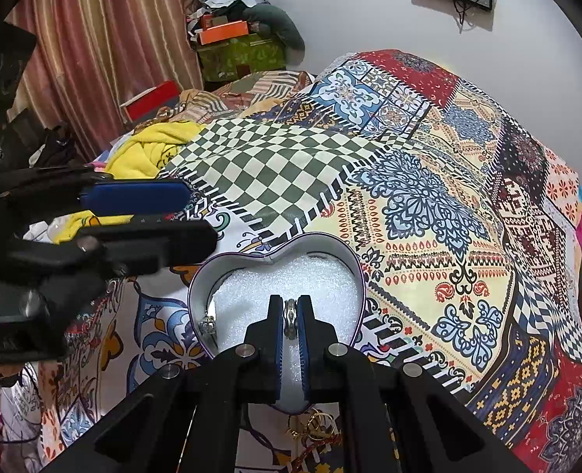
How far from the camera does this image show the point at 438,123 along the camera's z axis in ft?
1.22

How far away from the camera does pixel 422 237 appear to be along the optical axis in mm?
153

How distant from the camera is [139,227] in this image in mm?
70

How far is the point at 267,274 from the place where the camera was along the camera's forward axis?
145 millimetres

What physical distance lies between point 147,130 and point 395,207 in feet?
1.51

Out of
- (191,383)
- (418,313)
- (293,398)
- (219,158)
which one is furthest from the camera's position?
(219,158)

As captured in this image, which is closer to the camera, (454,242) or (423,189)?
(454,242)

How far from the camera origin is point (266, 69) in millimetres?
1302

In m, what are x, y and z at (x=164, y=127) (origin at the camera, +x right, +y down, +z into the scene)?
(-0.245, -0.217, 0.390)

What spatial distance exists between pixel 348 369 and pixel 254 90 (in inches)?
40.18

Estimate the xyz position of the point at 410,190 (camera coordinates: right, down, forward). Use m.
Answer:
(0.099, -0.038, 0.179)

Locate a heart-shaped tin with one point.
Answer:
(355,276)

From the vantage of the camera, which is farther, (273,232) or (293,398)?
(273,232)

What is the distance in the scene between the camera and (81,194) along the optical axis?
8.1 cm

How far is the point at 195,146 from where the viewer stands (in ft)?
1.00

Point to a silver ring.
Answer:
[291, 315]

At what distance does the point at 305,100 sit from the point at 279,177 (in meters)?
0.28

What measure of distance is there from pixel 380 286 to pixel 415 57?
637mm

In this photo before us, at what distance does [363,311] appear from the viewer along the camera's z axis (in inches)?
4.53
